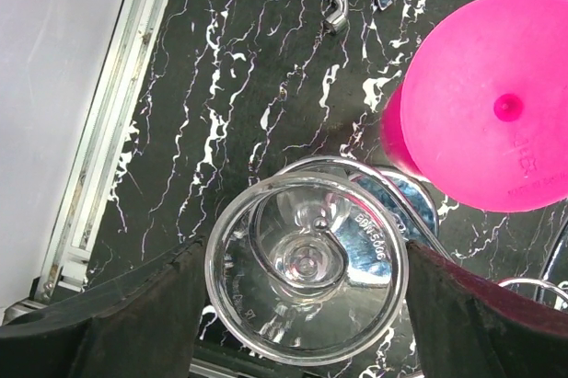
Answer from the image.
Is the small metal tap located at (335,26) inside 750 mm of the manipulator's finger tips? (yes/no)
Yes.
